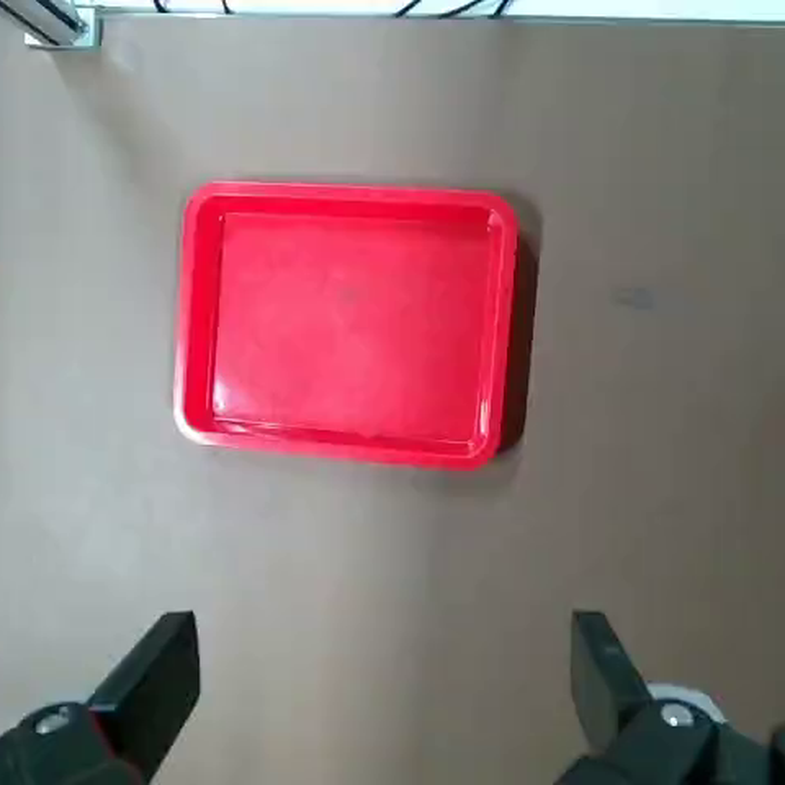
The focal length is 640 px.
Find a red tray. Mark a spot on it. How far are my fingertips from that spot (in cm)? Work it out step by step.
Where the fingertips would meet: pixel (389, 617), depth ≈ 15.6 cm
Red tray: pixel (344, 309), depth ≈ 64.5 cm
Ahead = object depth − fingertip depth = 64.5 − 15.6 = 48.9 cm
Right of the fingertips ≈ -7.3 cm
Down from the fingertips ≈ -14.2 cm
Total distance = √(ahead² + right² + down²) = √(48.9² + (-7.3)² + (-14.2)²) = 51.4 cm
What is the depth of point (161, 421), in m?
0.678
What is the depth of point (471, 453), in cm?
60.5
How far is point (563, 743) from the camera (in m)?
0.633
